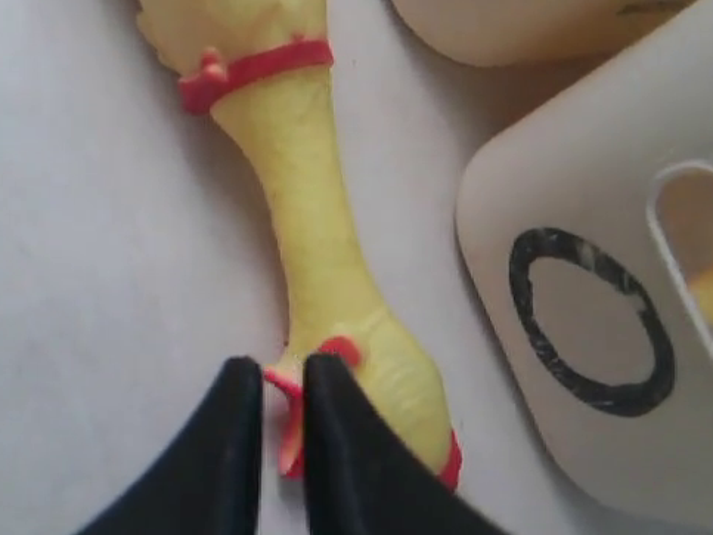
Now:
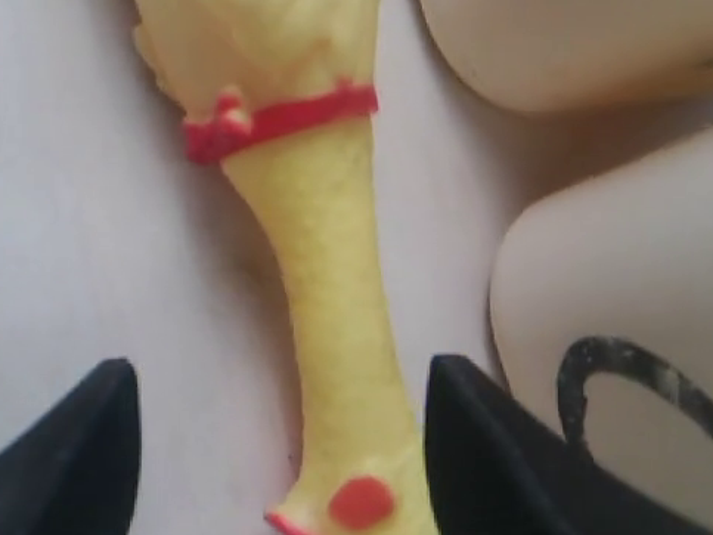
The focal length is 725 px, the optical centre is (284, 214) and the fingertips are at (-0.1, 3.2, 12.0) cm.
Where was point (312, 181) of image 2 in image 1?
[280, 115]
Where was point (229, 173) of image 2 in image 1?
[216, 117]
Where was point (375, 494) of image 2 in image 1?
[346, 350]
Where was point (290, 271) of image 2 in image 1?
[268, 186]
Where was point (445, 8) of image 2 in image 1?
out of view
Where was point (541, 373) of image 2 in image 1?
[497, 270]
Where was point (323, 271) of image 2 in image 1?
[294, 184]
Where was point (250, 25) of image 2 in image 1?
out of view
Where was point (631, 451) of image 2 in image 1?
[566, 318]
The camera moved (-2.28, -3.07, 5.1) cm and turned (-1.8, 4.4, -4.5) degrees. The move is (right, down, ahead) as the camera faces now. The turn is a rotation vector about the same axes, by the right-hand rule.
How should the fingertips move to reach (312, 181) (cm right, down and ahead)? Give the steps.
Match in image 1: (280, 115)
Lens distortion: small
Without the rotation = (280, 115) rotated by (1.8, -4.4, 4.5) degrees = (233, 89)
Parallax in y = 89 - 181 = -92 px
Pixels from centre = 89 - 214 = -125 px
Depth = (focal length × move down - pixels from centre × move ahead) / parallax = (725 × (-3.07) - (-125) × 5.1) / (-92) = (-2225.75 - (-637.5)) / (-92) = -1588.25 / (-92) = 17.3 cm
Right of the camera = (x - centre x) × depth / focal length = (312 - 284) × 17.3 / 725 = 0.7 cm
Down from the camera = (y - centre y) × depth / focal length = (181 - 214) × 17.3 / 725 = -0.8 cm
Offset = (right, down, depth) - fingertips = (0.7, -0.8, 17.3) - (-0.1, 3.2, 12.0) = (0.8, -4.0, 5.3) cm
Between the fingers? no
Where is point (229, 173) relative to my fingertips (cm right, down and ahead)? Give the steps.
Match in image 1: (216, 117)
Lens distortion: small
Without the rotation = (216, 117) rotated by (1.8, -4.4, 4.5) degrees = (168, 85)
Parallax in y = 85 - 173 = -88 px
Pixels from centre = 85 - 214 = -129 px
Depth = (focal length × move down - pixels from centre × move ahead) / parallax = (725 × (-3.07) - (-129) × 5.1) / (-88) = (-2225.75 - (-657.9)) / (-88) = -1567.85 / (-88) = 17.8 cm
Right of the camera = (x - centre x) × depth / focal length = (229 - 284) × 17.8 / 725 = -1.4 cm
Down from the camera = (y - centre y) × depth / focal length = (173 - 214) × 17.8 / 725 = -1.0 cm
Offset = (right, down, depth) - fingertips = (-1.4, -1.0, 17.8) - (-0.1, 3.2, 12.0) = (-1.3, -4.2, 5.8) cm
Between the fingers? no
